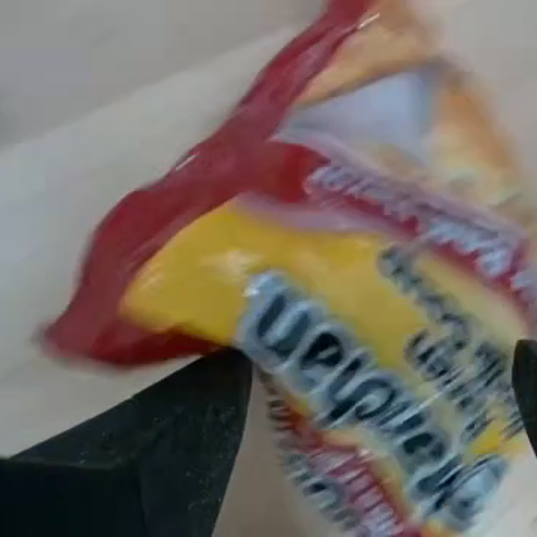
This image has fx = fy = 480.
Operator: Estimate the left/right move needed to align the gripper with the packet at column 336, row 246. I need it in centimetres.
Robot: 1.0 cm to the left
Operator: From the wrist camera's point of view, how high or low is the packet at column 336, row 246 relative to the gripper's aim in centimetres?
Robot: 2.6 cm up
Operator: What's the camera's distance to the packet at column 336, row 246 in centimetres?
Robot: ~10.0 cm
